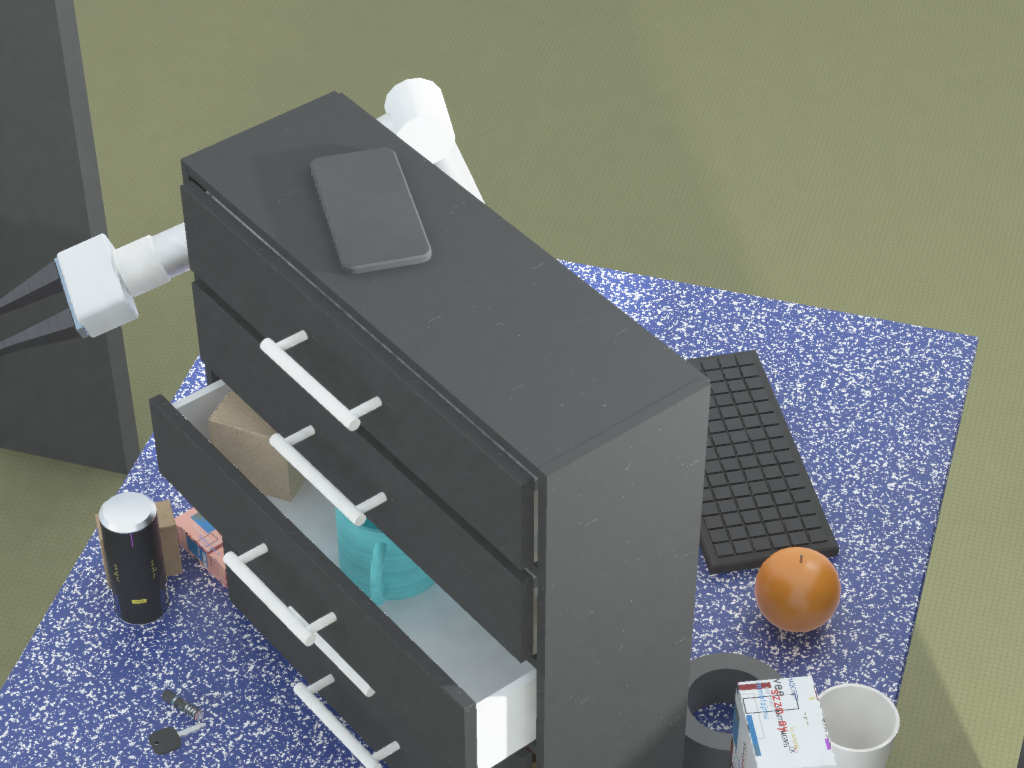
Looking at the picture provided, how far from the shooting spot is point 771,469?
7.879ft

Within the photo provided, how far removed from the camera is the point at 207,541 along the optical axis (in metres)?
2.31

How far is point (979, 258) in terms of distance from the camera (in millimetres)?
4025

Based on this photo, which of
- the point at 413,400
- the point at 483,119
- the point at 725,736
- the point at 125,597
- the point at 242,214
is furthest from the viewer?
the point at 483,119

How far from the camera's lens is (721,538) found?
233.0 centimetres

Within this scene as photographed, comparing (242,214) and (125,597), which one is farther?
(125,597)

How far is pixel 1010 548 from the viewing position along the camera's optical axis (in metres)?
3.52

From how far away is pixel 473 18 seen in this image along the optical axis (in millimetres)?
4569

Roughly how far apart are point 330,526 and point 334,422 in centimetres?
18.9

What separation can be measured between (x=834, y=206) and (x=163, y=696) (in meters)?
2.21

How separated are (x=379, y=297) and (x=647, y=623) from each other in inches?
13.13

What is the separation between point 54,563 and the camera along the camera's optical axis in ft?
11.48

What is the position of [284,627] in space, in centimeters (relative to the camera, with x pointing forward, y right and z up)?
(218.8, -21.0, -22.4)

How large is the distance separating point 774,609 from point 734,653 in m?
0.07

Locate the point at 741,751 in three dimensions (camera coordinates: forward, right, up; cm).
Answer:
(199.5, 19.3, -30.9)

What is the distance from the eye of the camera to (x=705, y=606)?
2286 mm

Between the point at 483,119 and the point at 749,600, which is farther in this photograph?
the point at 483,119
